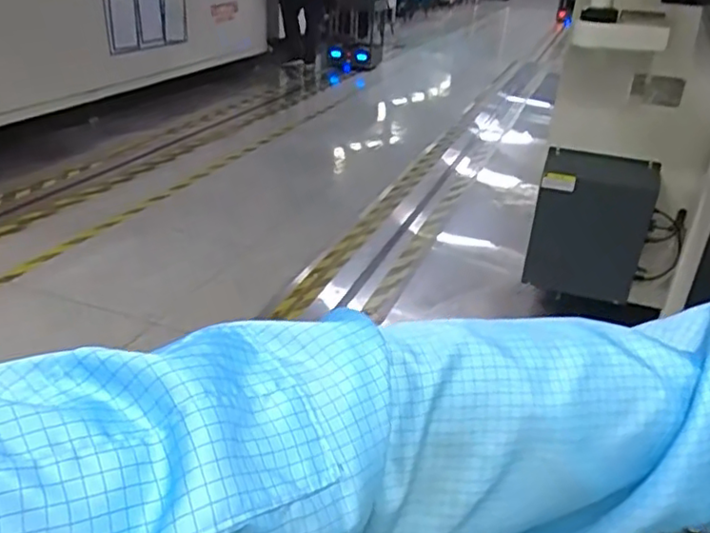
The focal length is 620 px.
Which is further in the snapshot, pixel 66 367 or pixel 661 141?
pixel 661 141

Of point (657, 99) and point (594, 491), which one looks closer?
point (594, 491)

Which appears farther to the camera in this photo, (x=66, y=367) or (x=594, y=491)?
(x=594, y=491)

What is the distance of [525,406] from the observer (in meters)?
0.26

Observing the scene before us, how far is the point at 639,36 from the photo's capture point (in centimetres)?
137.9

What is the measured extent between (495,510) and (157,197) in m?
2.63

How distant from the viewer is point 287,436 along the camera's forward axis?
0.691ft

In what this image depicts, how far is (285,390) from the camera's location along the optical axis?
22.3cm

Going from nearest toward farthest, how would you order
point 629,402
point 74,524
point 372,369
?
point 74,524, point 372,369, point 629,402

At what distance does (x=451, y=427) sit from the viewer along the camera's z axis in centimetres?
25.6

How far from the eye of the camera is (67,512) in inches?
6.10

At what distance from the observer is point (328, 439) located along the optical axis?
221 millimetres

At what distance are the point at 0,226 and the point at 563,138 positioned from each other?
2.08m

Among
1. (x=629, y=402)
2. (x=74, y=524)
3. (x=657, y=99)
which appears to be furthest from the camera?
(x=657, y=99)

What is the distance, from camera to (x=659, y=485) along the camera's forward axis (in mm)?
276

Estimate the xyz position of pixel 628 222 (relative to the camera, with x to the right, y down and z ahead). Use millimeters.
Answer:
(744, -120, 1692)

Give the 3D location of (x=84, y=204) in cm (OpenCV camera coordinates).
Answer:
(-113.3, -26.1, 260.3)

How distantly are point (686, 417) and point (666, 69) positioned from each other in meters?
1.59

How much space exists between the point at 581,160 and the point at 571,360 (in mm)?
1604

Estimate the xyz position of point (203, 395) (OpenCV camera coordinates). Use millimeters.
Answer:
(-46, 39, 187)

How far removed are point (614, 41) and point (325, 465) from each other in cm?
144.4

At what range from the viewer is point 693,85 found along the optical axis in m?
1.59

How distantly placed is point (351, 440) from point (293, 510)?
3.6cm
